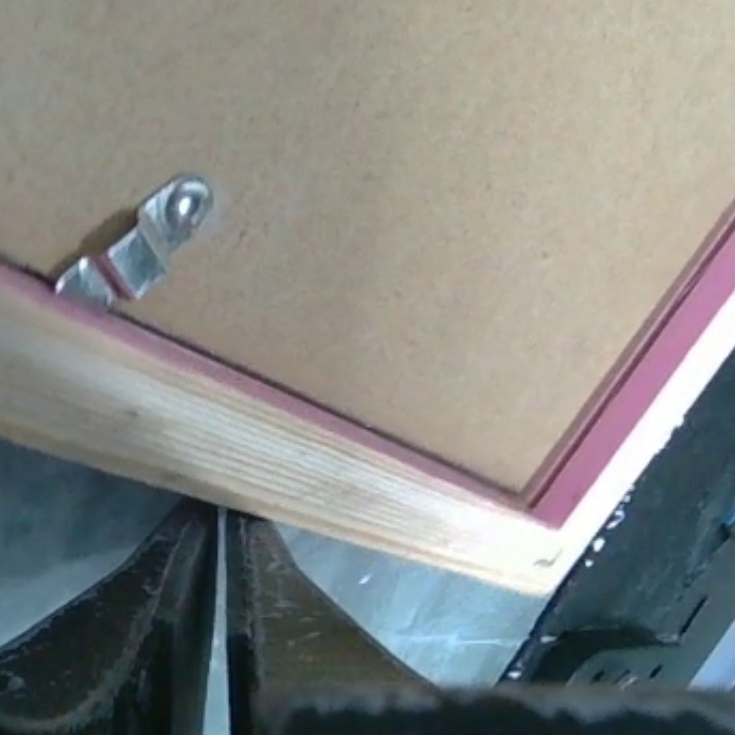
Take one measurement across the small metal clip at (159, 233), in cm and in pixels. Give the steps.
True size ≈ 2.1 cm
Edges: (87, 299), (210, 187)
Size in pixels = √((210 − 87)² + (299 − 187)²) = 166 px
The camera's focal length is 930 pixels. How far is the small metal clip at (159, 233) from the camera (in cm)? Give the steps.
Depth = focal length × true size / size in pixels = 930 × 2.1 / 166 = 11.8 cm
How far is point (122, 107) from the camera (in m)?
0.103
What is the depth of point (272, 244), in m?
0.124
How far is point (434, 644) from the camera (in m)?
0.222
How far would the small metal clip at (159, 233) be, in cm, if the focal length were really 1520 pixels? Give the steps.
Depth = focal length × true size / size in pixels = 1520 × 2.1 / 166 = 19.2 cm
